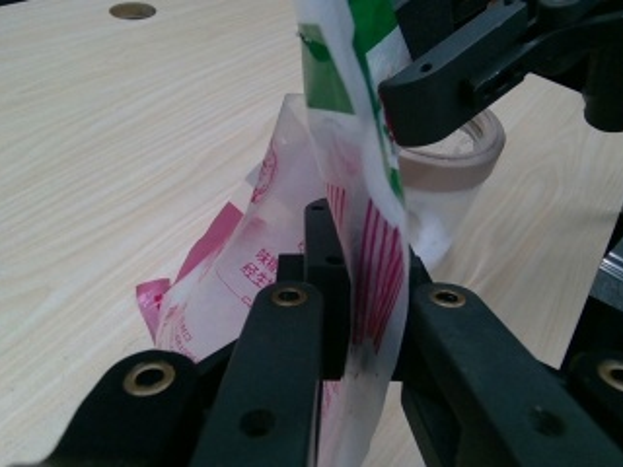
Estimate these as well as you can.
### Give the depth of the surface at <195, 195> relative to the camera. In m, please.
0.288 metres

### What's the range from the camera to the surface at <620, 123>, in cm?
18.6 centimetres

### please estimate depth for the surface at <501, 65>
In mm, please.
120 millimetres

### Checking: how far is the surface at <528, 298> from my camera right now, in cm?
25.9 centimetres

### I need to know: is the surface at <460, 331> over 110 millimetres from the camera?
no

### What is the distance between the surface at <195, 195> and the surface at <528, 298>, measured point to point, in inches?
8.9 inches

